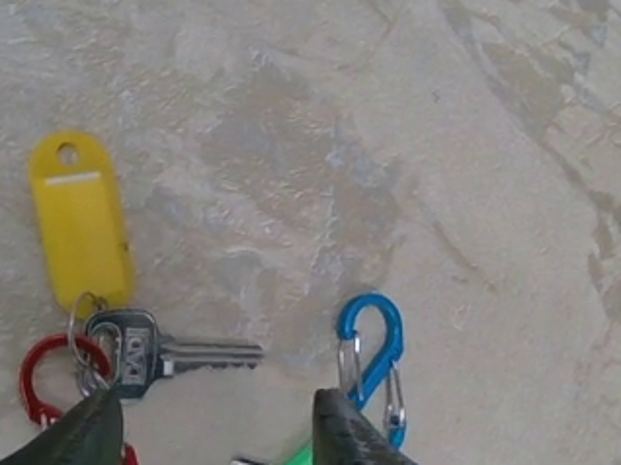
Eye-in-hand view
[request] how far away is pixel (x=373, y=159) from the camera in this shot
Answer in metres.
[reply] 0.244 metres.
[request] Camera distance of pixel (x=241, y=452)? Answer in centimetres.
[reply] 21.1 centimetres.
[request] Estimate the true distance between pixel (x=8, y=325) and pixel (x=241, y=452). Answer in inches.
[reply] 2.9 inches.
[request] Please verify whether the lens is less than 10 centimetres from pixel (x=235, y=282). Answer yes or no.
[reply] No.
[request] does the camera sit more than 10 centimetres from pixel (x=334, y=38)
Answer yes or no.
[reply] Yes.
